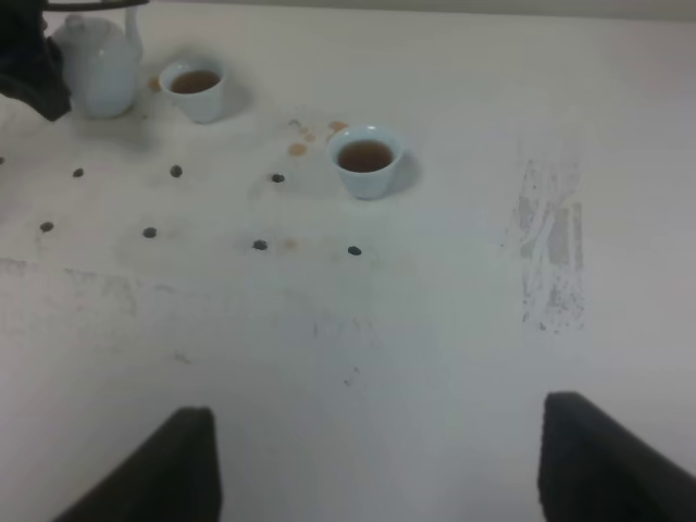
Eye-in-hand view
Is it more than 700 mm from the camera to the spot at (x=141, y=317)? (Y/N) N
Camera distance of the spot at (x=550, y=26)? about 67.5 cm
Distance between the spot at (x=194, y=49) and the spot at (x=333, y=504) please about 51.0 cm
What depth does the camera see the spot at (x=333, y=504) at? about 36.8 cm
